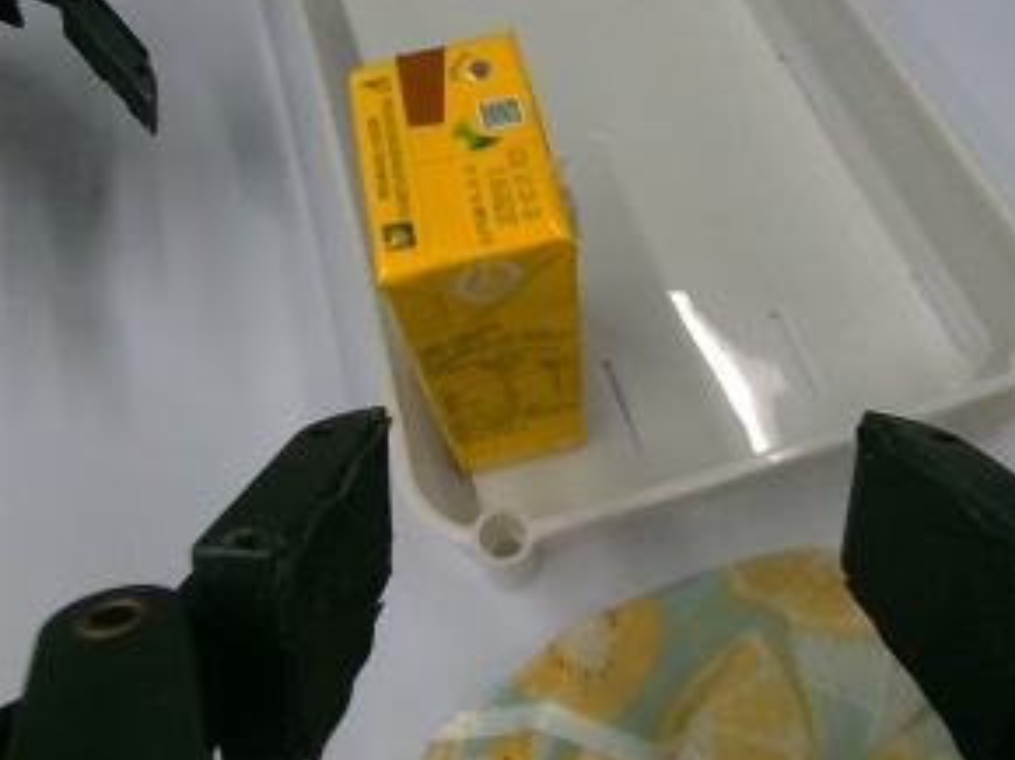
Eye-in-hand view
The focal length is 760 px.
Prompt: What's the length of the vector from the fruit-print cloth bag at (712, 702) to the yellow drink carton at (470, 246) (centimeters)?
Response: Approximately 10.5 centimeters.

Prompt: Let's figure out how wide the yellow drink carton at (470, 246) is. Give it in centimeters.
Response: Approximately 3.9 centimeters.

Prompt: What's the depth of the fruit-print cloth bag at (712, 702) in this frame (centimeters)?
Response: Approximately 15.5 centimeters.

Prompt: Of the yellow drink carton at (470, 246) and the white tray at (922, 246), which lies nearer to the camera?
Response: The yellow drink carton.

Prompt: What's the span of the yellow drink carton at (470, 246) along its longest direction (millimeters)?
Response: Approximately 121 millimeters.

